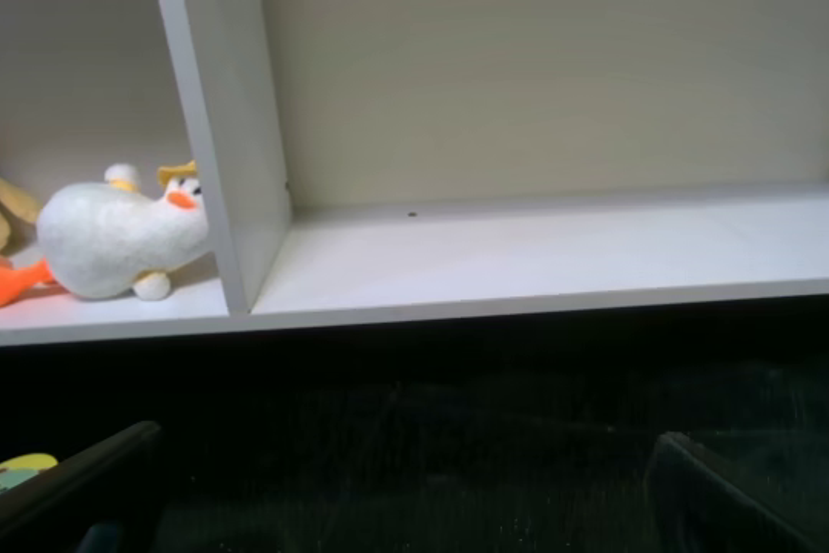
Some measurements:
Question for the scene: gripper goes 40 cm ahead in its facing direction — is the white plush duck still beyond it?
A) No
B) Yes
A
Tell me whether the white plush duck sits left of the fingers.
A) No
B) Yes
B
